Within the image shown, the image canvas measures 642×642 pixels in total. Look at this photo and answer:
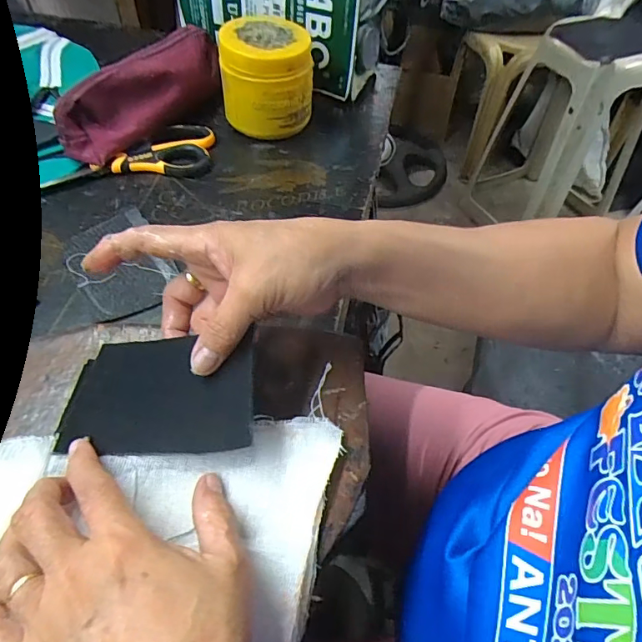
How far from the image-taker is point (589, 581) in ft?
0.63

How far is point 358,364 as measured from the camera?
335mm

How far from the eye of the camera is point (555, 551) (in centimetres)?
22.3

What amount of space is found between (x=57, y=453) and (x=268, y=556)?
0.436 ft

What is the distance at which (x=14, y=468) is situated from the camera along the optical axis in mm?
267

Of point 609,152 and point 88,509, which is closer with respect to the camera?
point 88,509

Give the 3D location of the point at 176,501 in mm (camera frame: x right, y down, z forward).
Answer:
(-80, 99, 267)

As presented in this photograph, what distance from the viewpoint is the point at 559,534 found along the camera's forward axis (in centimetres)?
22.6

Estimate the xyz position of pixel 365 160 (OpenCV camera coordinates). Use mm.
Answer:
(47, -170, 513)

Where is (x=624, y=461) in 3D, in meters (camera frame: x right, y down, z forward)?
(0.125, 0.058, 0.200)

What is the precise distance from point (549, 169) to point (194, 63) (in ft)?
3.48

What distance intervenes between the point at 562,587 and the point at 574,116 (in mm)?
1218

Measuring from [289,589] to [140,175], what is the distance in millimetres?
406

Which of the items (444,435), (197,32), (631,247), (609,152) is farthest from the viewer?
(609,152)

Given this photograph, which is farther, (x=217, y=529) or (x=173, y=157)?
(x=173, y=157)

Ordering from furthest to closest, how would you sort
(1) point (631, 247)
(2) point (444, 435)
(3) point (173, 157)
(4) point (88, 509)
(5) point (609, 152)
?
(5) point (609, 152) > (3) point (173, 157) > (2) point (444, 435) > (1) point (631, 247) > (4) point (88, 509)

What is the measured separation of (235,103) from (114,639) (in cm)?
46.9

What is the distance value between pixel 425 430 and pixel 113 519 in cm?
29.6

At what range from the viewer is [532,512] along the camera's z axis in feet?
0.79

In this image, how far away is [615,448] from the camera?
0.21 metres

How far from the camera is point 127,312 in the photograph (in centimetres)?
37.7

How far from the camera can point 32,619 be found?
0.20 m

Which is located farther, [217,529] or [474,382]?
[474,382]
